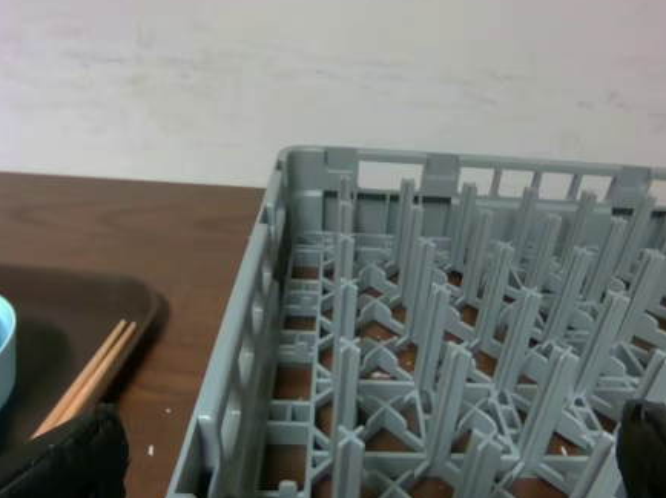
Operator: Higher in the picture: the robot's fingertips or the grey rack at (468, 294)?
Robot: the grey rack at (468, 294)
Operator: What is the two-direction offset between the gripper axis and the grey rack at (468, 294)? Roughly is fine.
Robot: 90 mm right / 130 mm down
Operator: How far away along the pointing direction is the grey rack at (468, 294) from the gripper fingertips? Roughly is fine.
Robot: 307 mm
